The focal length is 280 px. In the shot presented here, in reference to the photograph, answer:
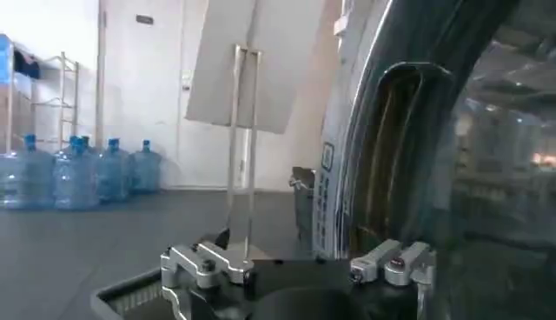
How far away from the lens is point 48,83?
8.704 ft

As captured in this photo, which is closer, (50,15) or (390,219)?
(390,219)

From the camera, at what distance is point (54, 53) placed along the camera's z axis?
264.7cm

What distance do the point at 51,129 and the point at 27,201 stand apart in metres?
1.05

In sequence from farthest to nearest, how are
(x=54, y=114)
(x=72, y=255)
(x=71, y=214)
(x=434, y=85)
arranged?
(x=54, y=114)
(x=71, y=214)
(x=72, y=255)
(x=434, y=85)

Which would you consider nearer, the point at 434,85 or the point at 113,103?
the point at 434,85

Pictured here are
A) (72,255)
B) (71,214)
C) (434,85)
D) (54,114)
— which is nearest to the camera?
(434,85)

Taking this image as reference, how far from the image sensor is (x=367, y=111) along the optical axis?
0.17m

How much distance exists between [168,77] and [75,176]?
143.9 centimetres

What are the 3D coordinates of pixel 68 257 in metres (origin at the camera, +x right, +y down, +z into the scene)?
(-0.979, 0.432, 1.293)

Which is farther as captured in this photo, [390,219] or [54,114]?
[54,114]

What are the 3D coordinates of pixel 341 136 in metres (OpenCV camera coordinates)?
(0.041, -0.018, 0.186)

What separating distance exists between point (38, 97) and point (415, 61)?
3.46 meters

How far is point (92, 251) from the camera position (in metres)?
1.38

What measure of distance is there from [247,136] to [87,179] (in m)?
1.56

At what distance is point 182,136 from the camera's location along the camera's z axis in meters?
3.12

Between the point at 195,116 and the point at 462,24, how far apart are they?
1286 mm

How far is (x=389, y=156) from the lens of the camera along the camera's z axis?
191mm

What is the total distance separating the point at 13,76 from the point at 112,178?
48.58 inches

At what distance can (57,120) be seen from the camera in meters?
2.70

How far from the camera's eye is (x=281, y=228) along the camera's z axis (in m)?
2.02

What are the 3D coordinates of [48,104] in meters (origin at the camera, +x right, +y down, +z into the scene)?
(-2.209, -0.564, 2.665)

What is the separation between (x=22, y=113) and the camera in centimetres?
252.6
